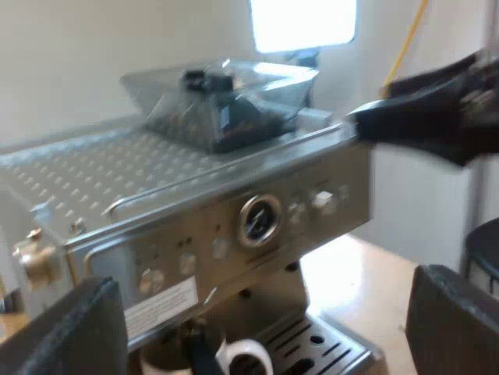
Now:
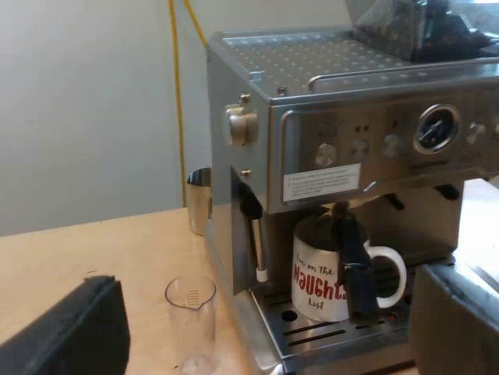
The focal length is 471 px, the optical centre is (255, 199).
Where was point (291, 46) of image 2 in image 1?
[84, 153]
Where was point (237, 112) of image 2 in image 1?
[29, 250]
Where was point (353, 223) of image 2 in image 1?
[201, 337]
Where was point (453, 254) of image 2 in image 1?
[307, 311]
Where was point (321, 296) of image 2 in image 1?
out of view
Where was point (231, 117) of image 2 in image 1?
[24, 259]
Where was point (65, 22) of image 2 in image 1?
out of view
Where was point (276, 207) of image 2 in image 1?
hidden
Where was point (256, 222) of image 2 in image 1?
hidden
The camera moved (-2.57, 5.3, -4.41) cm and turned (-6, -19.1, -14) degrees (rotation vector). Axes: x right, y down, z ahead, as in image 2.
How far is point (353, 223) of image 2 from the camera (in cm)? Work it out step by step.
Match in image 1: (201, 337)
Lens distortion: small
With the camera's turn undone = (201, 337) rotated by (6, 19.1, 14) degrees = (332, 288)
Disparity in y = 288 − 223 = 65 px
Pixels from centre = 288 − 199 = 89 px
Depth = (focal length × move down − pixels from centre × move ahead) ÷ disparity = (471 × 5.3 − 89 × (-4.41)) ÷ 65 = (2496.3 − (-392.49)) ÷ 65 = 2888.79 ÷ 65 = 44.4 cm
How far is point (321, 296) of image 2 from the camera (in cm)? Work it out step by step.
Match in image 1: out of view, so can't triangulate
Depth ≈ 50.2 cm
